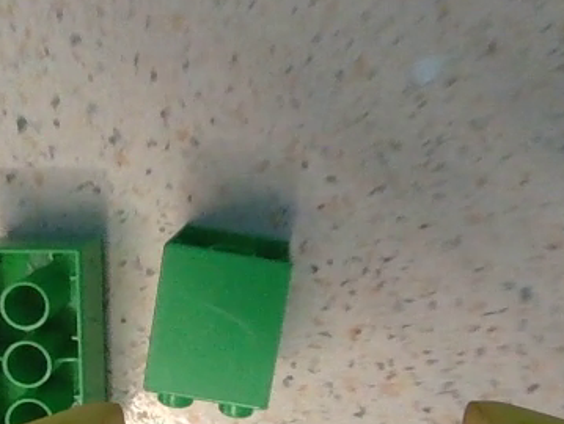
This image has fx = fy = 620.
Prompt: Please report the distance between the lens and the surface at (291, 310). Measure in centimetres. Number only.
Response: 18.3

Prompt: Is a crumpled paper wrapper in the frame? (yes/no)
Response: no

Prompt: Depth of the table @ (487, 57) from the viewer? Measure in centimetres. Number only.
Response: 17.4

